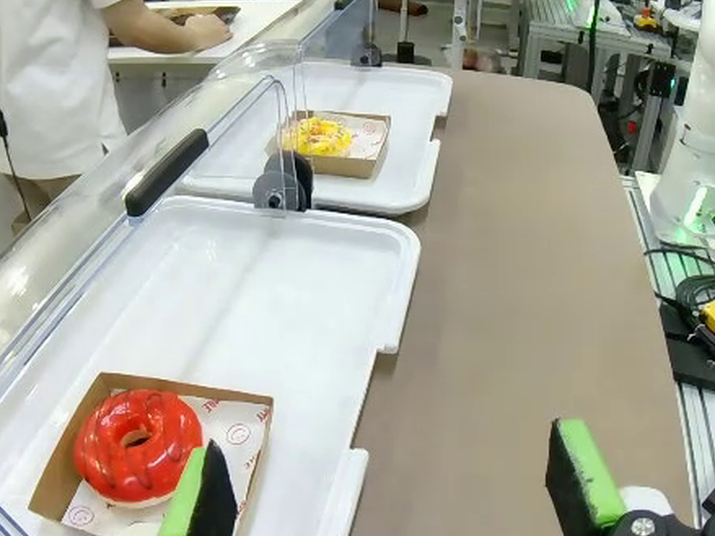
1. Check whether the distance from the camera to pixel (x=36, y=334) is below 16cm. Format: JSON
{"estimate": false}
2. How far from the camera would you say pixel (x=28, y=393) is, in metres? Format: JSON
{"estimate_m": 0.436}
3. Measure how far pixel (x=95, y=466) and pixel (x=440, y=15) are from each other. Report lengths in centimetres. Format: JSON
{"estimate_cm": 497.6}
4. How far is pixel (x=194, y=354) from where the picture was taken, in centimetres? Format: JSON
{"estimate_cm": 48.2}
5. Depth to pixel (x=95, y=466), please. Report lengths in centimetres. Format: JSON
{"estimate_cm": 35.3}
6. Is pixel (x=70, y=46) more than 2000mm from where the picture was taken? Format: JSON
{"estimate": false}
